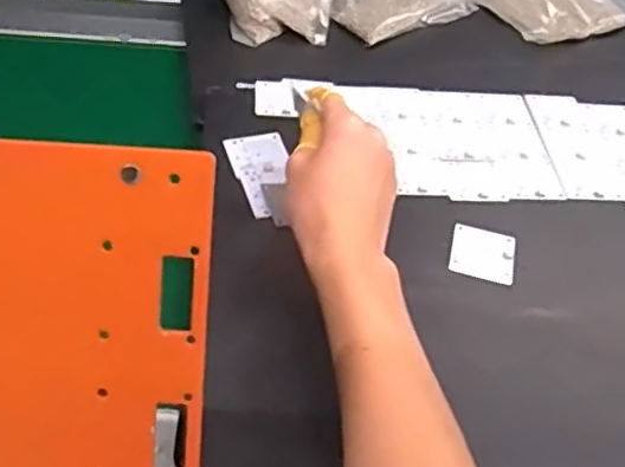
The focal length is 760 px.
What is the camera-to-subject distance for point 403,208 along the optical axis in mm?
583

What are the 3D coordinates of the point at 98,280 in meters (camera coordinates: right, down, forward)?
(-0.084, 0.019, 0.295)

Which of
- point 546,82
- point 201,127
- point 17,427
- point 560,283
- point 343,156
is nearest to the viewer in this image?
point 17,427

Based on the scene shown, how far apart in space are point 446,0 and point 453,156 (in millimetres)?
248

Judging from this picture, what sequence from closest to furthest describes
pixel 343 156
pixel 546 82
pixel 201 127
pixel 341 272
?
pixel 341 272 < pixel 343 156 < pixel 201 127 < pixel 546 82

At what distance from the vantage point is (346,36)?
2.443ft

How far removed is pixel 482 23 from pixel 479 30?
12mm

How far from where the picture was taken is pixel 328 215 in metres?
0.463

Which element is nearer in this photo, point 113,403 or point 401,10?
point 113,403

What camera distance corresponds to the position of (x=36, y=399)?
30.1 centimetres

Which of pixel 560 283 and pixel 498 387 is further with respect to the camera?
pixel 560 283

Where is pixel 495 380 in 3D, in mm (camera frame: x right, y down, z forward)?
(116, 93, 494)

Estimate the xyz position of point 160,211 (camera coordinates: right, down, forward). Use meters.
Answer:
(-0.059, -0.009, 0.292)

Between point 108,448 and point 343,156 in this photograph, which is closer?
point 108,448

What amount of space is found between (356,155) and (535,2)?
394 mm

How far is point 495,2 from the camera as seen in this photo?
31.22 inches

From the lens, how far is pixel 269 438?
0.447m

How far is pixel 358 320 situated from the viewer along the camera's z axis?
40.0 centimetres

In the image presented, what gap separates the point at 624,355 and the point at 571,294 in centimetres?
5.2

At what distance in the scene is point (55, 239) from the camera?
290 millimetres

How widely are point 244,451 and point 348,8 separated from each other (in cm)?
47.7

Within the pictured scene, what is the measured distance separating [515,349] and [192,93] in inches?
13.45

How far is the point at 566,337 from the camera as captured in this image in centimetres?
51.6
